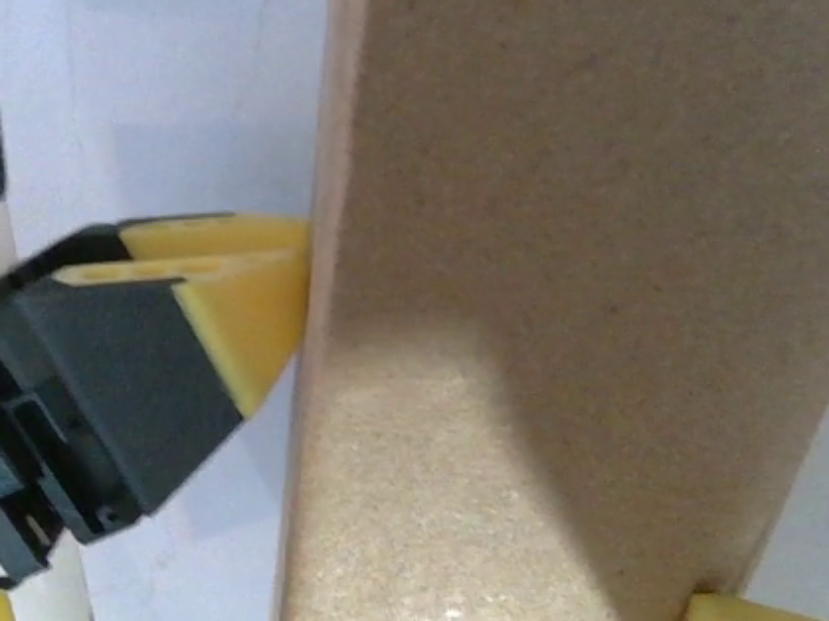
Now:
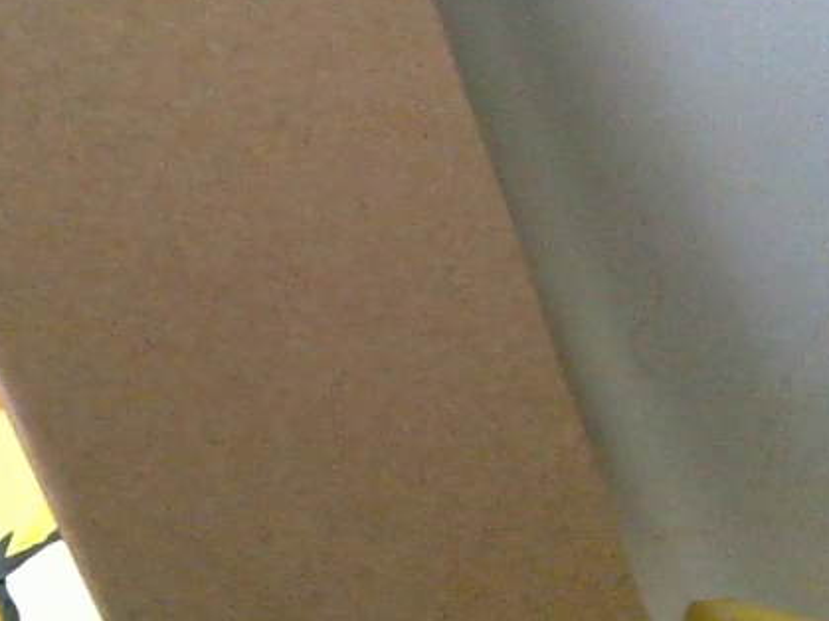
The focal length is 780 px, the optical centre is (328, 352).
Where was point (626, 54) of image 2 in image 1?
out of view
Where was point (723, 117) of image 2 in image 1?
out of view
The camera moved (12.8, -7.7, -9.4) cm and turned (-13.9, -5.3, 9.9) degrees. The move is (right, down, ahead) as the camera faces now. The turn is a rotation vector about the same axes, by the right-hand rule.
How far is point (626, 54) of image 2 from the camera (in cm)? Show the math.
Same point in image 1: out of view, so can't triangulate
Depth by eye ≈ 8.5 cm
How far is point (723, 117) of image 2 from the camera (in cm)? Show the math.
Same point in image 1: out of view, so can't triangulate
Depth by eye ≈ 7.9 cm
